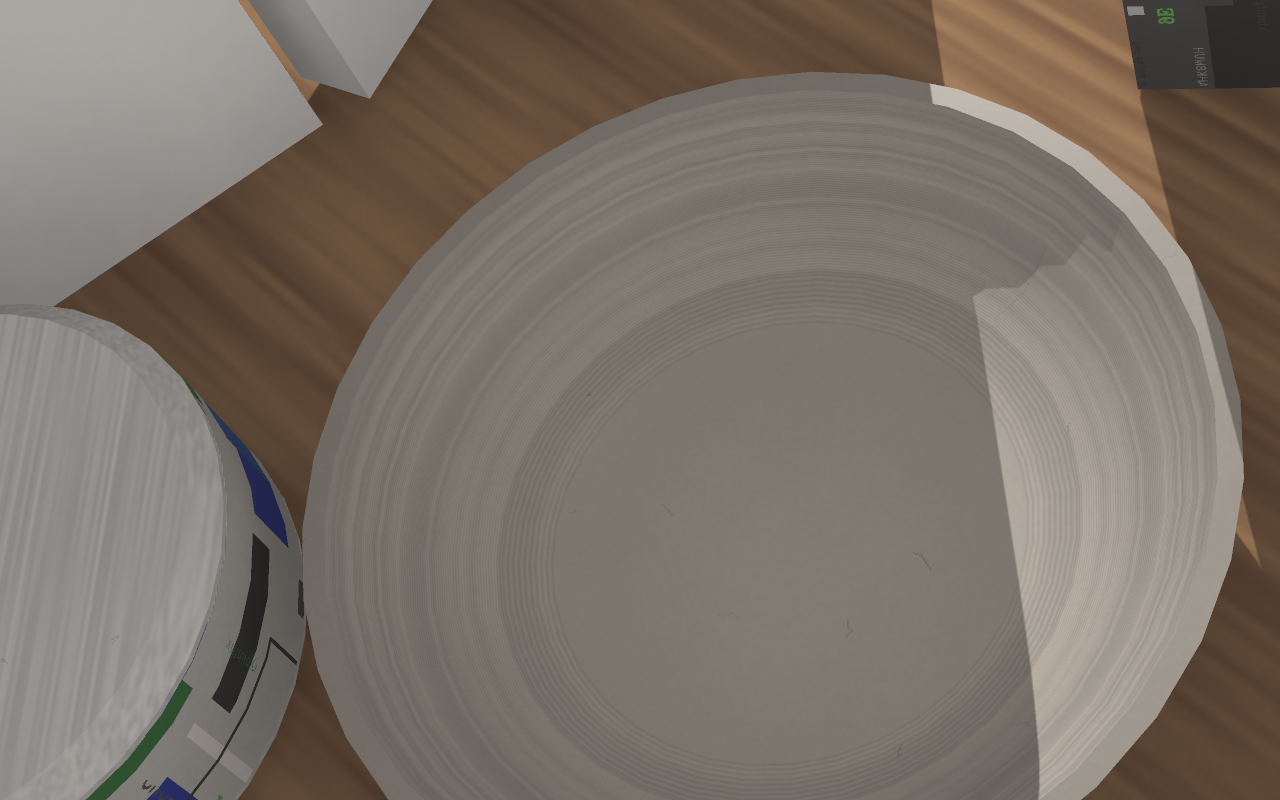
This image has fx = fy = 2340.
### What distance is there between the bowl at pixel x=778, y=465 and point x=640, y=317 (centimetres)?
3.1 cm

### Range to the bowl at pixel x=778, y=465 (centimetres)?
31.4 cm

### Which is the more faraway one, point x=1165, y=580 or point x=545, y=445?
Point x=545, y=445

